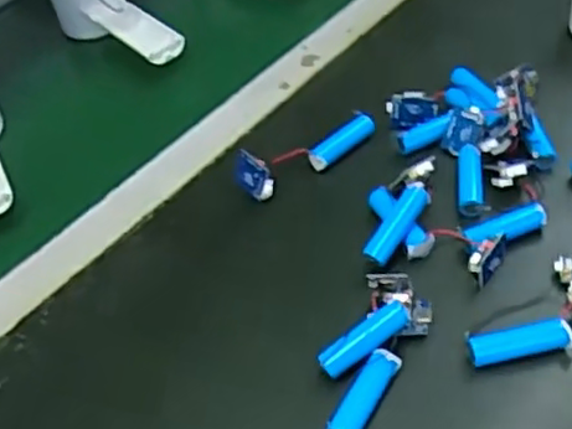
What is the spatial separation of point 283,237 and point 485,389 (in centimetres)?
15.1

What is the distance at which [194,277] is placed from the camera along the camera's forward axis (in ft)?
1.531

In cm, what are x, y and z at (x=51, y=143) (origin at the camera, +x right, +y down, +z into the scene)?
(-19.0, -5.8, 66.1)

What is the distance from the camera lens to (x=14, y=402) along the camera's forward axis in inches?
16.33

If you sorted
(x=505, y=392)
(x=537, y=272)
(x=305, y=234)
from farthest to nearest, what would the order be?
(x=305, y=234) > (x=537, y=272) > (x=505, y=392)

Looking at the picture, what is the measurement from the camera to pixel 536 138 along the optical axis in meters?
0.503

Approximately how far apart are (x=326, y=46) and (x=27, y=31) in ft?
0.907

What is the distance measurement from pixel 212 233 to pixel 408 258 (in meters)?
0.119

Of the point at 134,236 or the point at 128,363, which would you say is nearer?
the point at 128,363

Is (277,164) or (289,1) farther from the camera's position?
(289,1)

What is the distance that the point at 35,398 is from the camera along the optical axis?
0.414 meters

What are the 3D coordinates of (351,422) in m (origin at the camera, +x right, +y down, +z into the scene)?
(0.031, 0.098, 0.387)

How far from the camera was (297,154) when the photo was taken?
0.528 metres

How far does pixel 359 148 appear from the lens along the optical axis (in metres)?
0.539

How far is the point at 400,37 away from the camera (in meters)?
0.642

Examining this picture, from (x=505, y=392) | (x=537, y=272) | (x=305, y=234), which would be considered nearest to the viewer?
(x=505, y=392)

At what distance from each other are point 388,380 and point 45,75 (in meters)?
0.442

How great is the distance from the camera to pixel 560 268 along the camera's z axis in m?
0.441

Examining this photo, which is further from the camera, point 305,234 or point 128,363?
point 305,234

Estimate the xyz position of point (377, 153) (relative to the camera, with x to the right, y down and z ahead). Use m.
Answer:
(0.062, -0.042, 0.541)

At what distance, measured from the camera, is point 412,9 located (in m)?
0.660

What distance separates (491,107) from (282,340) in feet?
0.713

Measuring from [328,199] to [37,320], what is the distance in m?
0.187
